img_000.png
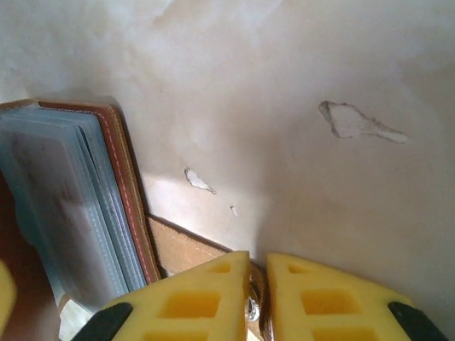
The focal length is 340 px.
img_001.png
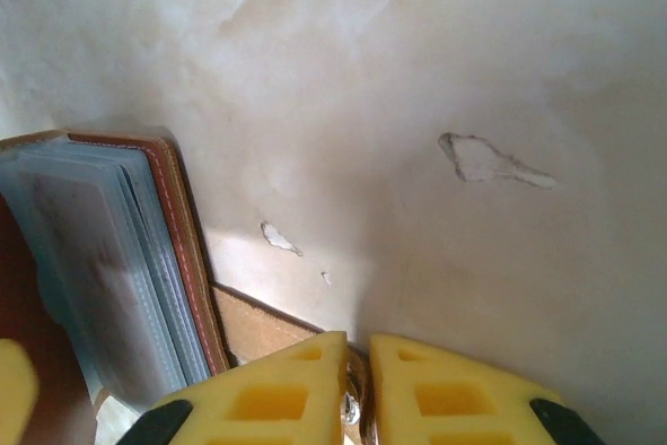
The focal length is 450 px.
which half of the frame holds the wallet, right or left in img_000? left
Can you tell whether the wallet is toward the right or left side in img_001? left
